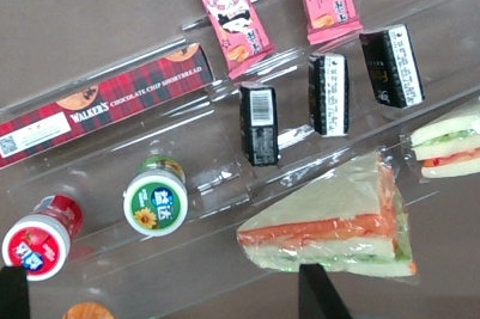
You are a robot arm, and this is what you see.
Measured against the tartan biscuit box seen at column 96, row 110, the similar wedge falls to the right in the image.
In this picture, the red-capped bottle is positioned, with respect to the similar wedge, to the left.
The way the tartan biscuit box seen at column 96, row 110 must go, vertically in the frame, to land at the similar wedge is down.
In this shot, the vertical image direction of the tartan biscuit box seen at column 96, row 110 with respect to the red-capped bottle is up.
